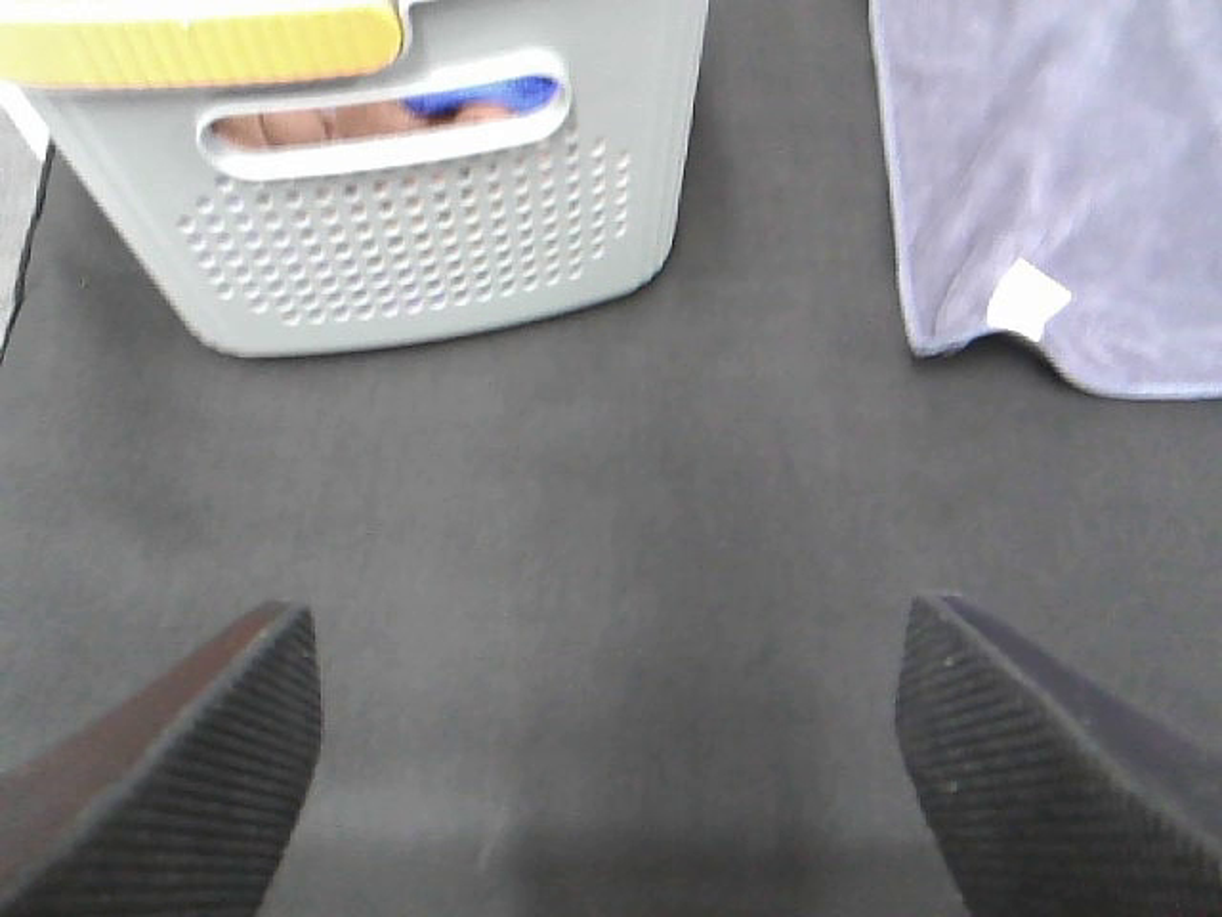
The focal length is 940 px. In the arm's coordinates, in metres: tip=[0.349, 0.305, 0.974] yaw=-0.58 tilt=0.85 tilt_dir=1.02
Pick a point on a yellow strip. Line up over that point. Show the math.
Yellow strip: pixel (302, 46)
Going straight down, the gripper lands at: (613, 826)
Offset right in the image ≈ -0.088 m
Offset up in the image ≈ 0.191 m
Image right, in the arm's axes = (cos(yaw), sin(yaw)) = (cos(-0.58), sin(-0.58)) = (0.836, -0.548)
Image up, in the arm's axes = (-sin(yaw), cos(yaw)) = (0.548, 0.836)
Move = offset right · image right + offset up · image up = -0.088 · (0.836, -0.548) + 0.191 · (0.548, 0.836) = (0.031, 0.208) m
New position = tip + move = (0.349, 0.305) + (0.031, 0.208) = (0.380, 0.513) m
Length of the move = √(0.031² + 0.208²) = 0.210 m
Lined up already (within 0.02 m)? 0.210 ≥ 0.02, so no
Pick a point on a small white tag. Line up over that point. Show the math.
Small white tag: pixel (1028, 297)
Going straight down, the gripper lands at: (613, 826)
Offset right in the image ≈ 0.187 m
Offset up in the image ≈ 0.220 m
Image right, in the arm's axes = (cos(yaw), sin(yaw)) = (cos(-0.58), sin(-0.58)) = (0.836, -0.548)
Image up, in the arm's axes = (-sin(yaw), cos(yaw)) = (0.548, 0.836)
Move = offset right · image right + offset up · image up = 0.187 · (0.836, -0.548) + 0.220 · (0.548, 0.836) = (0.277, 0.081) m
New position = tip + move = (0.349, 0.305) + (0.277, 0.081) = (0.626, 0.386) m
Length of the move = √(0.277² + 0.081²) = 0.289 m
Lined up already (within 0.02 m)? 0.289 ≥ 0.02, so no
